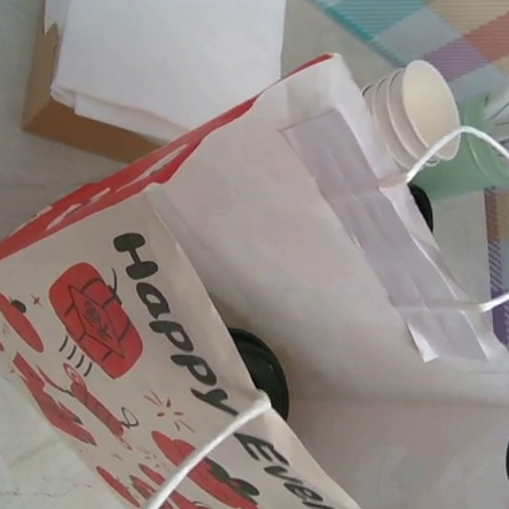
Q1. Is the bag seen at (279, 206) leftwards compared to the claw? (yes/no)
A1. No

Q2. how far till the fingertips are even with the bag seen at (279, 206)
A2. Around 7.5 inches forward.

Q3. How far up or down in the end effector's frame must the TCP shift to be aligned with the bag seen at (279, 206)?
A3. The gripper should go 1.3 inches down.

